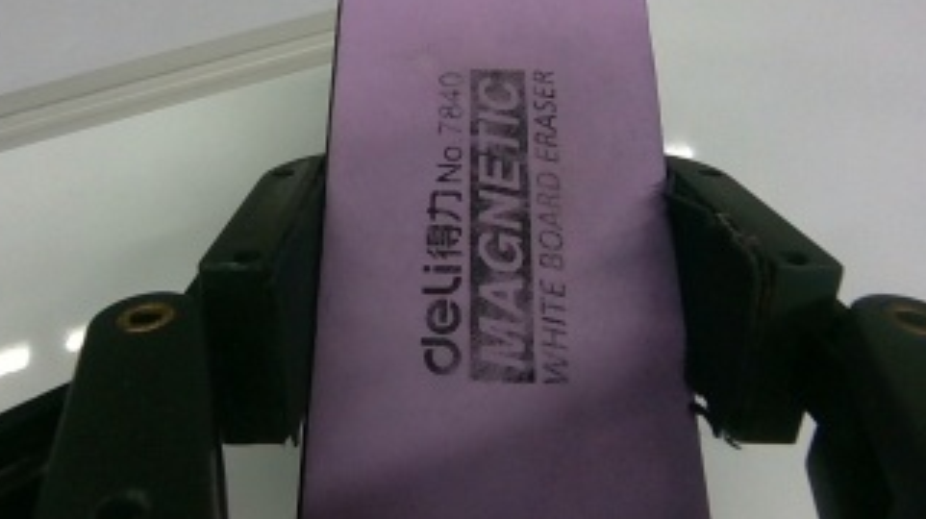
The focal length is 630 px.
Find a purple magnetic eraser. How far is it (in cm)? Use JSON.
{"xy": [500, 390], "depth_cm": 7.4}
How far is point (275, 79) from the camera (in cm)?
17.6
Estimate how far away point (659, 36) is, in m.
0.19
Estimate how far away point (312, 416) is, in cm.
7.3
